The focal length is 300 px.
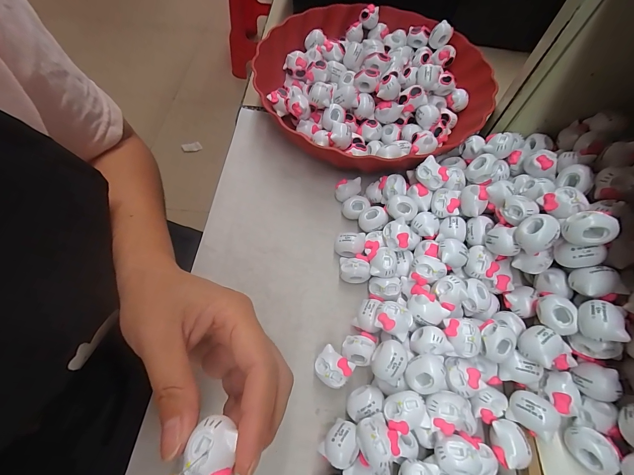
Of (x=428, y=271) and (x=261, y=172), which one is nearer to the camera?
(x=428, y=271)

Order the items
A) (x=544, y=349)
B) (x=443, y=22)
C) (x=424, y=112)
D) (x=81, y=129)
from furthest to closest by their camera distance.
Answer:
(x=443, y=22)
(x=424, y=112)
(x=81, y=129)
(x=544, y=349)

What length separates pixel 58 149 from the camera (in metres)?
0.170

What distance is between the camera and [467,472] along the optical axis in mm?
168

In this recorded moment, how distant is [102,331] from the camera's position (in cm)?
20.4

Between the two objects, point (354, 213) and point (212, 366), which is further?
point (354, 213)

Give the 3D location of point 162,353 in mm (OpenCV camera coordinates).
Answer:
(-73, 54, 139)

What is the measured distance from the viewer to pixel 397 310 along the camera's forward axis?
8.06 inches

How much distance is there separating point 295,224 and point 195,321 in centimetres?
14.5

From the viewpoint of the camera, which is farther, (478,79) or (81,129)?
(478,79)

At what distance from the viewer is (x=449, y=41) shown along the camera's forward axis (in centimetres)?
33.8

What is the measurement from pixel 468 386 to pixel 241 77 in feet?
5.740

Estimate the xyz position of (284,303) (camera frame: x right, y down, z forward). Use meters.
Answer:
(-0.026, 0.053, 0.239)

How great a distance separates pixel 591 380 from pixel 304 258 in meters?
0.207

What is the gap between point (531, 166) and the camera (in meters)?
0.232

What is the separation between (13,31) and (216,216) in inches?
6.51

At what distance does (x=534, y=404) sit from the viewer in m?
0.182

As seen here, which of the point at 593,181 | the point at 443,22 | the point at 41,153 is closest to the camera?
the point at 41,153

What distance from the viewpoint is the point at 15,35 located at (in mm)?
170

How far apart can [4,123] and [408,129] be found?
298 millimetres

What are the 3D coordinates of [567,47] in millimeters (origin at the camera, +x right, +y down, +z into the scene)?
(174, -133, 207)

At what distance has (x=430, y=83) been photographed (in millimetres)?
301

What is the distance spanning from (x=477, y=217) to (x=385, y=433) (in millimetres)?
169
